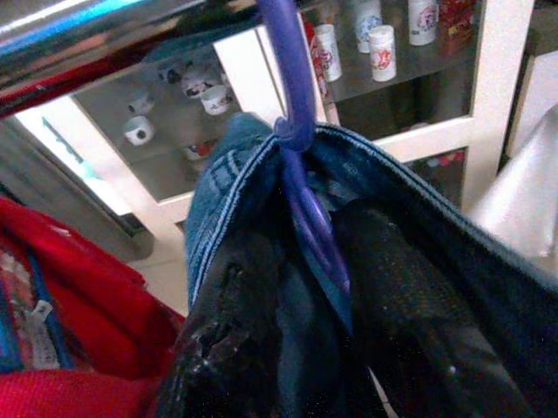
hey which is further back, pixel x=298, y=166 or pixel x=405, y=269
pixel x=298, y=166

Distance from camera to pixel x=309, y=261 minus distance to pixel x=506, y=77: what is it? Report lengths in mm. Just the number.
-476

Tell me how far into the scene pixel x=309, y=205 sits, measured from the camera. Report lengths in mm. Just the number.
93

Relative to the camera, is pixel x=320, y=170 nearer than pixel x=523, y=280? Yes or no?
No

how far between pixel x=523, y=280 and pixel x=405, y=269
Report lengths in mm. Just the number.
23

